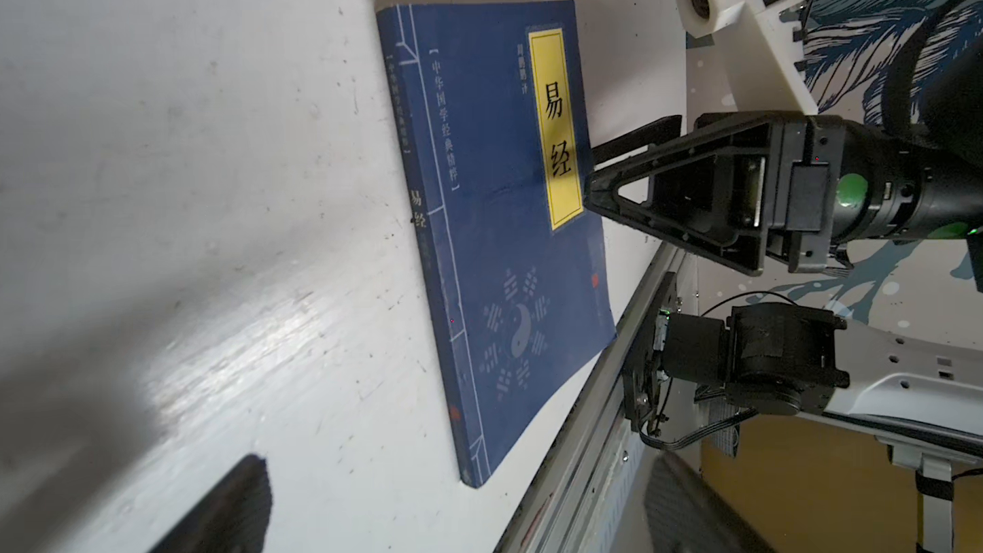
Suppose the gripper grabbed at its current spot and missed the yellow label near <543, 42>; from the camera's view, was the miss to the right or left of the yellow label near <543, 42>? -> left
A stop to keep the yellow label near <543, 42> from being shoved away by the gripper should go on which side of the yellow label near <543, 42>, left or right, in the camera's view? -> right
